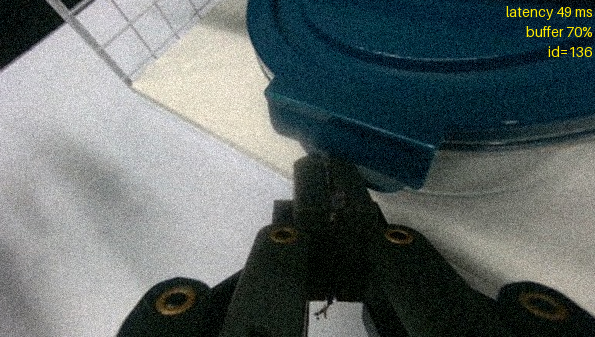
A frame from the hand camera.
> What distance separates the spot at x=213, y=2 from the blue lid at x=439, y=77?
Around 0.268 metres, point to point.
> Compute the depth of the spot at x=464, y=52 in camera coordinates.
It's roughly 0.084 metres from the lens.
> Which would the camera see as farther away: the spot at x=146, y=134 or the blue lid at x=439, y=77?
That would be the spot at x=146, y=134.
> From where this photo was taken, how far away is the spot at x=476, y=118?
Close to 0.074 metres.
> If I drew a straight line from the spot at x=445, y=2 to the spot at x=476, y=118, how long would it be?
It comes to 0.041 metres.
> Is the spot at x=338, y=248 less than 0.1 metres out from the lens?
yes
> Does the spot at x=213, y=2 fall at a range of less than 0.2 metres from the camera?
no
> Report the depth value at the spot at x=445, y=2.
Estimated at 0.094 metres.
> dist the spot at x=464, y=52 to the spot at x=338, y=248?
0.058 metres or so.
